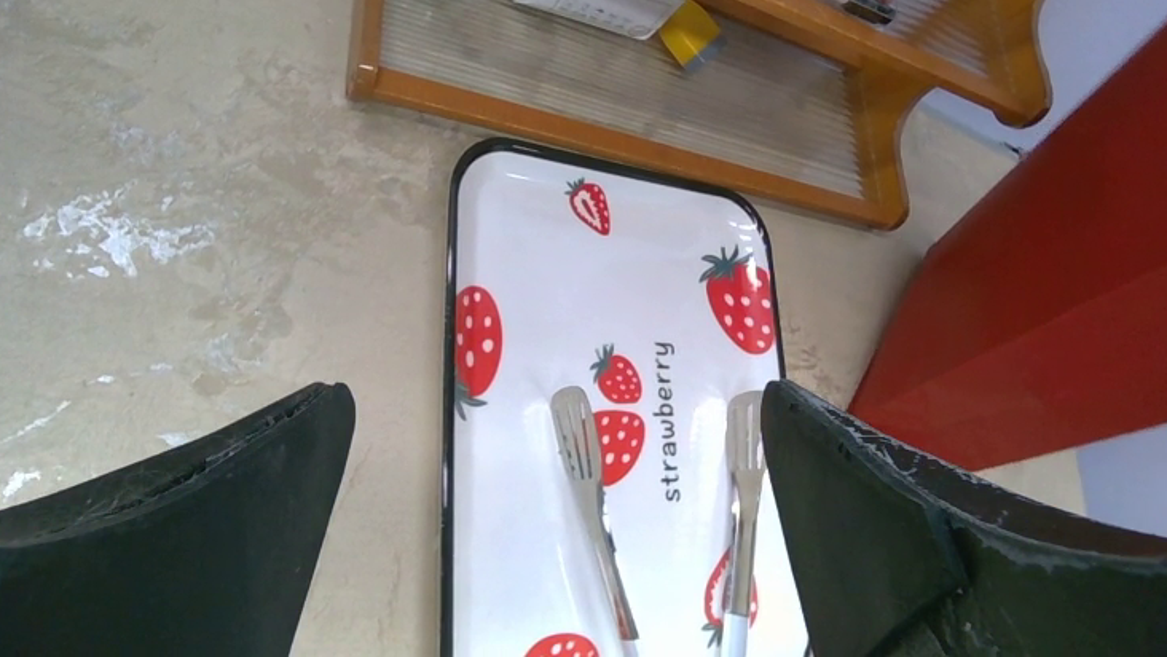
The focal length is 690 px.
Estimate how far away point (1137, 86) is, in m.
0.41
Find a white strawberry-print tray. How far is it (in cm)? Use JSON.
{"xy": [614, 297], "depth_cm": 47.7}
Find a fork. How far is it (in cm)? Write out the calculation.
Location: (576, 429)
Edges: (567, 388), (612, 612)
Size in pixels = √((612 − 567)² + (612 − 388)²) = 228 px
Actual size ≈ 13.7 cm
Depth = focal length × actual size / size in pixels = 690 × 13.7 / 228 = 41.5 cm
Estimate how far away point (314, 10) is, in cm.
42.5
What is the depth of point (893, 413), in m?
0.53
